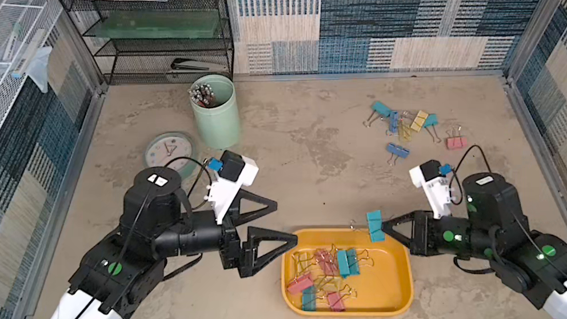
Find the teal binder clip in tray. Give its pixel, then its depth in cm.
(309, 294), 83.6 cm
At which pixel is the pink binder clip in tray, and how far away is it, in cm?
(298, 286), 84.4 cm
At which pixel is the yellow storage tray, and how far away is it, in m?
(309, 238), 0.923 m
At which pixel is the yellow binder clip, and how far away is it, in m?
(303, 260), 0.878 m
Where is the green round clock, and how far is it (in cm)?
(164, 147), 104.4 cm
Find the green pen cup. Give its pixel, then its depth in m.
(214, 97), 0.964 m
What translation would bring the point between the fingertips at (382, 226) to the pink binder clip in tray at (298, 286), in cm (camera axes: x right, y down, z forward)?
-14.4, 14.1, 9.7
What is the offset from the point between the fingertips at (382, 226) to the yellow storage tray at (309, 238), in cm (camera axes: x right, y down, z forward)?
-11.8, 6.9, 17.6
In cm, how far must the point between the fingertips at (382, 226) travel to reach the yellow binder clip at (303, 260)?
21.3
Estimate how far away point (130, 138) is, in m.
1.11
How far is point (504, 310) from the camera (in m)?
0.84
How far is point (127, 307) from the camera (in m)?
0.50
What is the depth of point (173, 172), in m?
0.55
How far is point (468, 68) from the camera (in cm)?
126.6
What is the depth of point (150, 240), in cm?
51.9
